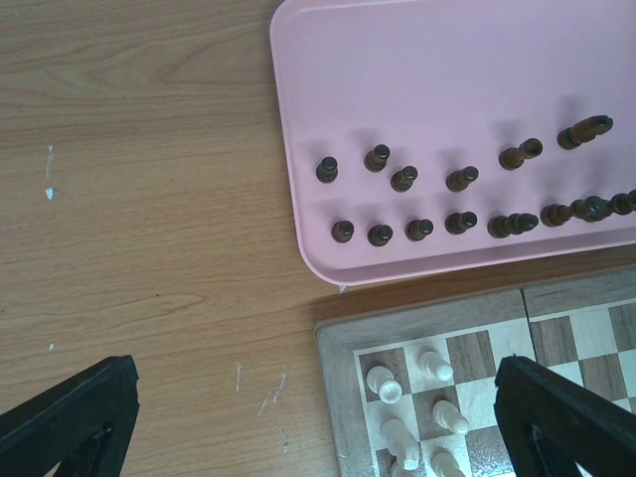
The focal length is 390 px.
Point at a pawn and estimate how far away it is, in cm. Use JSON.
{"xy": [447, 416], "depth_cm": 23.7}
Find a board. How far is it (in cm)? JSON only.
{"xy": [583, 338], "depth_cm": 26.2}
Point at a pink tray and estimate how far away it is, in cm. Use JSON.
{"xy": [447, 81], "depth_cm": 29.8}
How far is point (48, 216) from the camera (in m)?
0.271
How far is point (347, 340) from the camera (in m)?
0.252
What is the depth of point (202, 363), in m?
0.267
